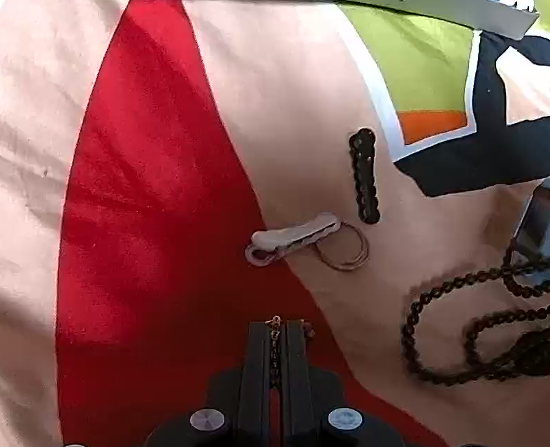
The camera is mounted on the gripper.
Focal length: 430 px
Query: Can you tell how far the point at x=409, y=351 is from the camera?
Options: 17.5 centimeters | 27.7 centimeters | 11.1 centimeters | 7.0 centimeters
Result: 17.5 centimeters
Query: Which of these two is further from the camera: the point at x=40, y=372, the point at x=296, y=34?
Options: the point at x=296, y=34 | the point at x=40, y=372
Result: the point at x=296, y=34
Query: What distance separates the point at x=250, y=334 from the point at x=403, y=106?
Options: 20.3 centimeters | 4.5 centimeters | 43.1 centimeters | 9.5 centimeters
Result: 20.3 centimeters
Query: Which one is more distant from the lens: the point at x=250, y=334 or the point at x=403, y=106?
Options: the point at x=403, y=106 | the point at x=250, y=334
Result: the point at x=403, y=106
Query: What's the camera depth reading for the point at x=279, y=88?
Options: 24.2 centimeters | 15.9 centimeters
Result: 24.2 centimeters
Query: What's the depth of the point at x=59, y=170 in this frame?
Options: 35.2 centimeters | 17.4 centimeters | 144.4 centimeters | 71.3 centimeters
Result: 17.4 centimeters
